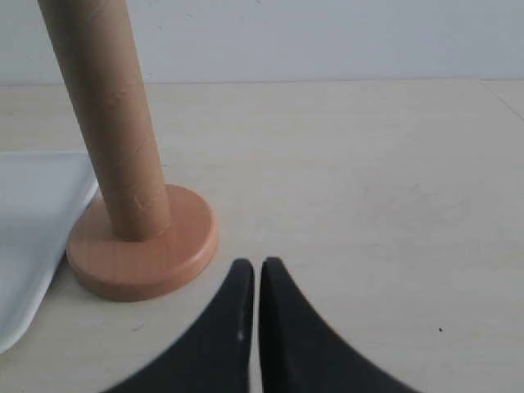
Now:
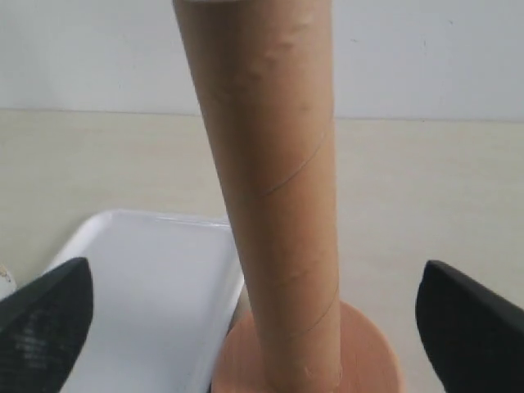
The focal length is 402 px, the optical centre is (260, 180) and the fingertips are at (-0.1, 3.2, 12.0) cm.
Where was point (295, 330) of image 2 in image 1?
[120, 159]
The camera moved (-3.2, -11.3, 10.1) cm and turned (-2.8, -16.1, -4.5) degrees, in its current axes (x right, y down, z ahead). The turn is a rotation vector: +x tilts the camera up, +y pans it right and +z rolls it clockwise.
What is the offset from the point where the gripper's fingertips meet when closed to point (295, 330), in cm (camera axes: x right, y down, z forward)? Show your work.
Match in image 1: (120, 159)
Lens distortion: small
With the camera's turn undone = (120, 159) rotated by (2.8, 16.1, 4.5) degrees = (241, 135)
Disparity in y = 135 - 330 = -195 px
Pixels from centre = 135 - 180 = -45 px
Depth = (focal length * move down - pixels from centre * move ahead) / disparity = (402 * (-11.3) - (-45) * 10.1) / (-195) = (-4542.6 - (-454.5)) / (-195) = -4088.1 / (-195) = 21.0 cm
Right of the camera = (x - centre x) * depth / focal length = (295 - 260) * 21.0 / 402 = 1.8 cm
Down from the camera = (y - centre y) * depth / focal length = (330 - 180) * 21.0 / 402 = 7.8 cm
Offset = (right, down, depth) - fingertips = (1.8, 7.8, 21.0) - (-0.1, 3.2, 12.0) = (1.9, 4.6, 9.0) cm
Would the fingertips close on that exact spot? no
